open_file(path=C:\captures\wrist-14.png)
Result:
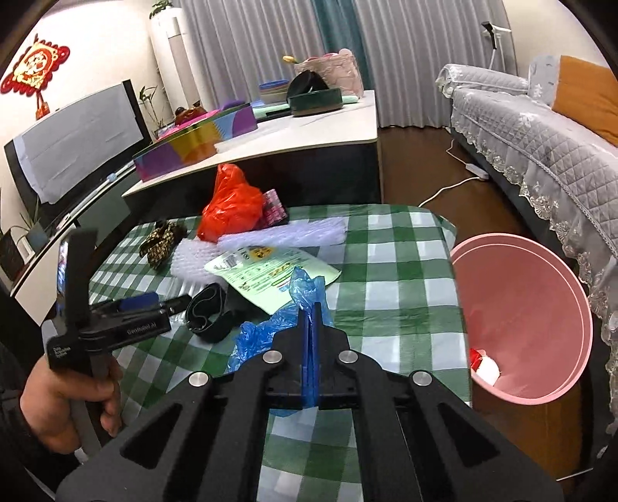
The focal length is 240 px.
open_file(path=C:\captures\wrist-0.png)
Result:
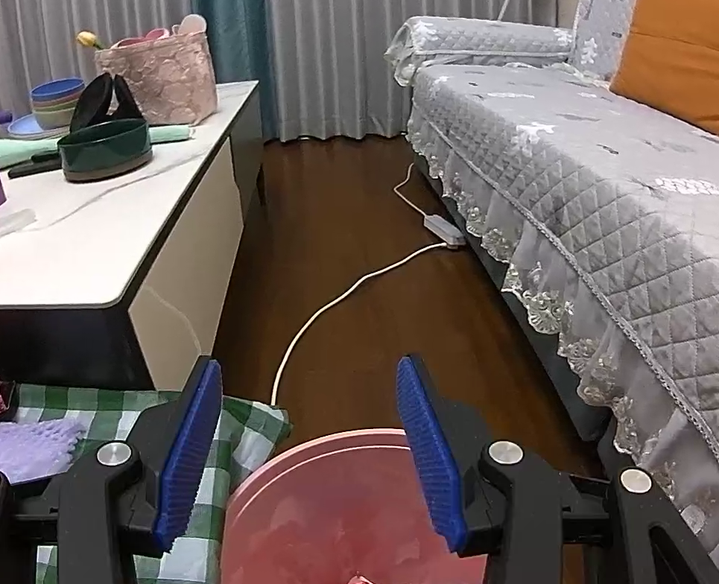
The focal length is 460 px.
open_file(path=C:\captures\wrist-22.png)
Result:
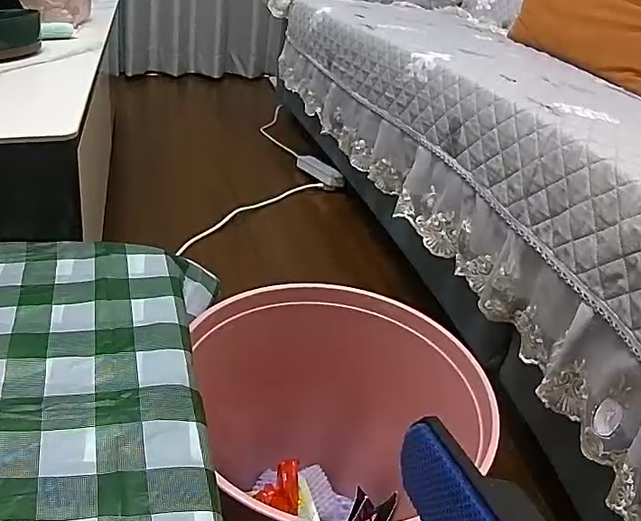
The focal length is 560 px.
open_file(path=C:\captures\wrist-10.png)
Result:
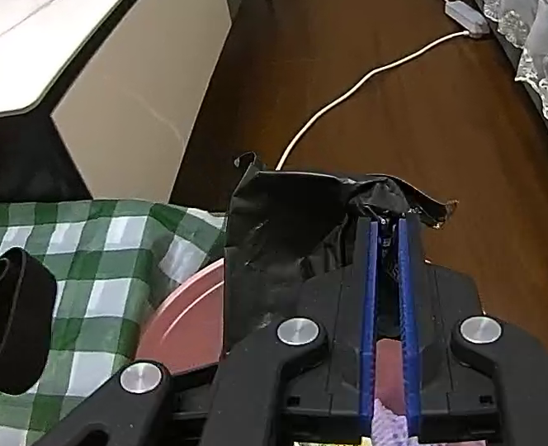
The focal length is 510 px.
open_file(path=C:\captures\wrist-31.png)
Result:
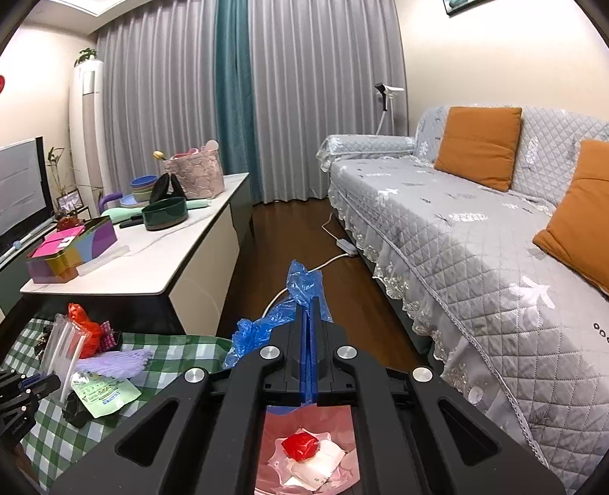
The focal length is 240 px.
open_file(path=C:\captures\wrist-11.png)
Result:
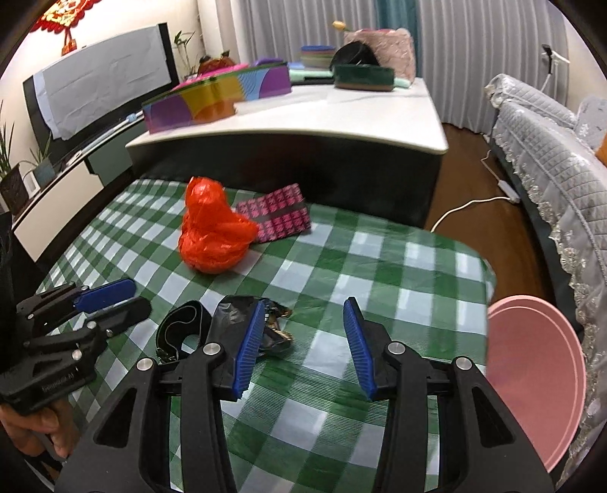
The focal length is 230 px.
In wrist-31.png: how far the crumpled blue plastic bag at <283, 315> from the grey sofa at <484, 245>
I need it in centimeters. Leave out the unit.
42.7
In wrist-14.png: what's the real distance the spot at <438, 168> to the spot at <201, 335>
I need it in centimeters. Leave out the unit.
127.6
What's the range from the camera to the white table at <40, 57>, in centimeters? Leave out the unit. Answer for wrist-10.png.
40.6
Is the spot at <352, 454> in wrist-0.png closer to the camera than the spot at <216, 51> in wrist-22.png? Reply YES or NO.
YES
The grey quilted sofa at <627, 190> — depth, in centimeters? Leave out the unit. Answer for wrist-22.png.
51.8
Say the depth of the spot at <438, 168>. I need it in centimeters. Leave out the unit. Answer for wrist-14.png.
105.9
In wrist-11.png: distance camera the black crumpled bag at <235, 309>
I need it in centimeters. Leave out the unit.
17.5
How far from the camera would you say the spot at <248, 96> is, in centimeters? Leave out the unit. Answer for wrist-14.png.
184.0
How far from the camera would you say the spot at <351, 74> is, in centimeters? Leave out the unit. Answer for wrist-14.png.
63.7
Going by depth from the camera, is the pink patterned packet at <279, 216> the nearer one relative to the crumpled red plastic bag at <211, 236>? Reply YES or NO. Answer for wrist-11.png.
NO
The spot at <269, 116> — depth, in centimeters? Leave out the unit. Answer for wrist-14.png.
62.7
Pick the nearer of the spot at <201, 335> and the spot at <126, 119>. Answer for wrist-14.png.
spot at <201, 335>
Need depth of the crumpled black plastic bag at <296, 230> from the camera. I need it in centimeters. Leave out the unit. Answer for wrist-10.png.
13.8
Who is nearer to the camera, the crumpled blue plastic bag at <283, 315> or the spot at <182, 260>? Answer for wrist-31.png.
crumpled blue plastic bag at <283, 315>
